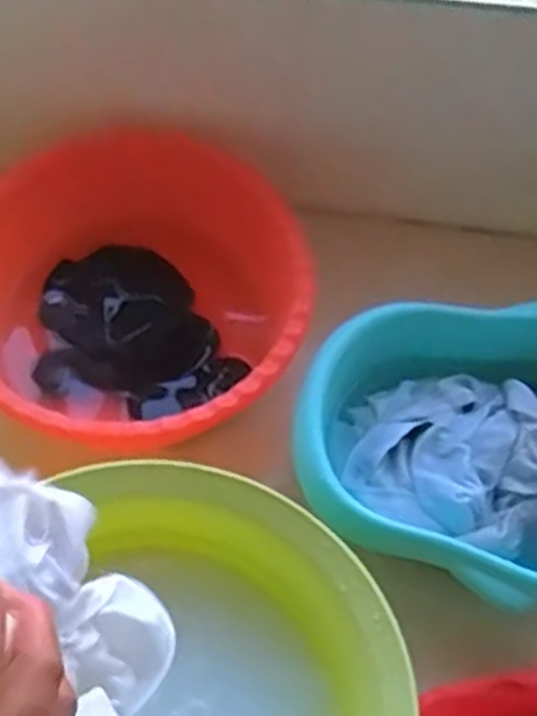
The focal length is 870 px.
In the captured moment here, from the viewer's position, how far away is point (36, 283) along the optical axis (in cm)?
83.7

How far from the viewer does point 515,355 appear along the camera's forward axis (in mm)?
754

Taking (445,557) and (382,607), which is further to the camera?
(445,557)

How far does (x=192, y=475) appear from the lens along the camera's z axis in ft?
2.103

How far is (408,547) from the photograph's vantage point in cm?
66.3

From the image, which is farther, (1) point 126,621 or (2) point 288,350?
(2) point 288,350

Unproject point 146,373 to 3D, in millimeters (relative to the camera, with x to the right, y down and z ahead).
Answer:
(-111, 16, 800)

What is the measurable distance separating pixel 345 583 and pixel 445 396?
0.226 metres

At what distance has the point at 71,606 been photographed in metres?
0.424

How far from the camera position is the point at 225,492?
0.636 meters

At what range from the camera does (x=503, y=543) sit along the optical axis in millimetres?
693

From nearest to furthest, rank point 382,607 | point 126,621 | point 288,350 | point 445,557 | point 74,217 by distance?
point 126,621 < point 382,607 < point 445,557 < point 288,350 < point 74,217

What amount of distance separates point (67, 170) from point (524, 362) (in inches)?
17.12

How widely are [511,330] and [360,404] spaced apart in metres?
0.130

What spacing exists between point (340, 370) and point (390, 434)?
0.068 metres

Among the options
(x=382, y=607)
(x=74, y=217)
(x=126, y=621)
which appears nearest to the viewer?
(x=126, y=621)

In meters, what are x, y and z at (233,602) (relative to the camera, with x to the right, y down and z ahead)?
(-0.025, 0.182, 0.633)

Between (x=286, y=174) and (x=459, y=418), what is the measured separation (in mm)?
310

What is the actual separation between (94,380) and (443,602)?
1.242 ft

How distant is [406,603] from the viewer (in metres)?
0.784

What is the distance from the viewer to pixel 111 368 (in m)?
0.797

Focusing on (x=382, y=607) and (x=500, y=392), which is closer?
(x=382, y=607)

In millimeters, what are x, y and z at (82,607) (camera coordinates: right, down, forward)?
(-98, 131, 441)
